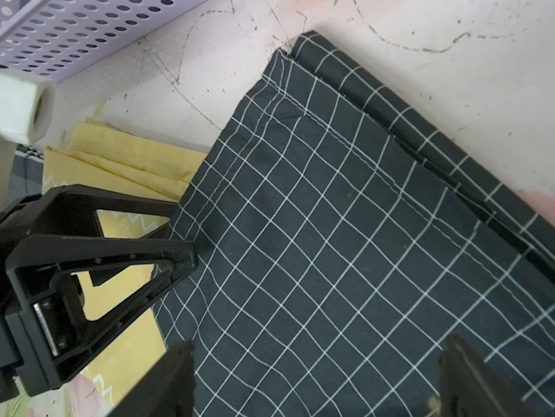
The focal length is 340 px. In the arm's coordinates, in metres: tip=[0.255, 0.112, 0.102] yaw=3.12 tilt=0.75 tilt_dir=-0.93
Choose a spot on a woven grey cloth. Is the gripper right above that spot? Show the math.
Woven grey cloth: pixel (369, 249)
Where the gripper would land: (400, 291)
Offset right in the picture ≈ -0.015 m
Offset up in the picture ≈ 0.018 m
Picture right, in the arm's axes = (cos(yaw), sin(yaw)) = (cos(3.12), sin(3.12)) = (-1.000, 0.022)
Picture up, in the arm's axes = (-sin(yaw), cos(yaw)) = (-0.022, -1.000)
Move = offset right × picture right + offset up × picture up = -0.015 × (-1.000, 0.022) + 0.018 × (-0.022, -1.000) = (0.015, -0.018) m
Target = tip + move = (0.255, 0.112) + (0.015, -0.018) = (0.270, 0.094) m
Length of the move = √(0.015² + (-0.018)²) = 0.023 m
Lined up (within 0.02 m)? 0.023 ≥ 0.02, so no
